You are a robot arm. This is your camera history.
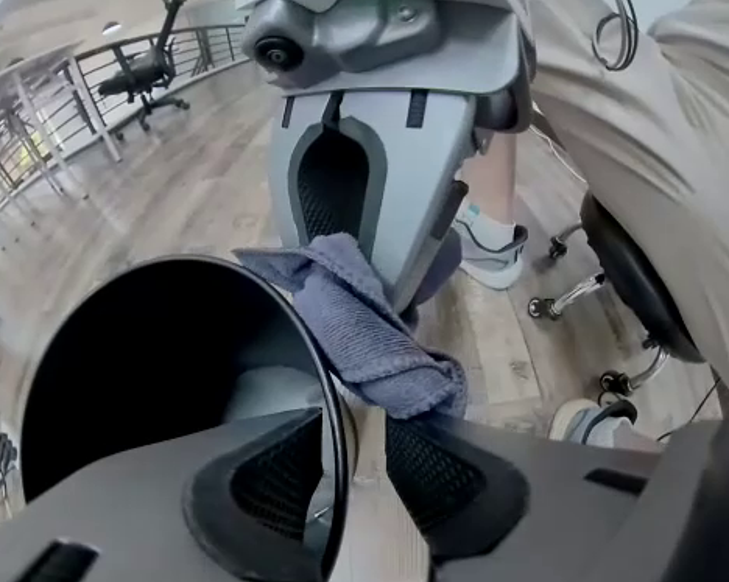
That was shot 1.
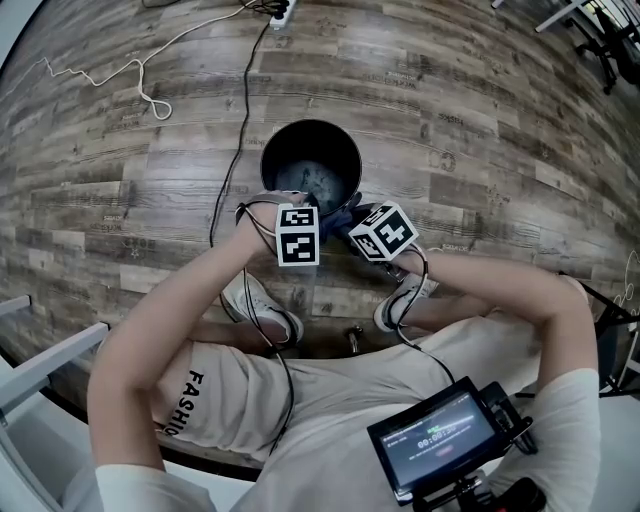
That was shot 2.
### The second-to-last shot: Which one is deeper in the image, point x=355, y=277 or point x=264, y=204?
point x=264, y=204

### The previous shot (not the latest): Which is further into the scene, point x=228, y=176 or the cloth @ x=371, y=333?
point x=228, y=176

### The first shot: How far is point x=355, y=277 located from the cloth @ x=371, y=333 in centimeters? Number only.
2

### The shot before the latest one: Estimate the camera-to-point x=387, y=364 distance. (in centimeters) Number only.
8

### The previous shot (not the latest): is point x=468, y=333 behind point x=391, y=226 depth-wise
Yep

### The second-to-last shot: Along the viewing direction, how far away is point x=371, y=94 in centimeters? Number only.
7

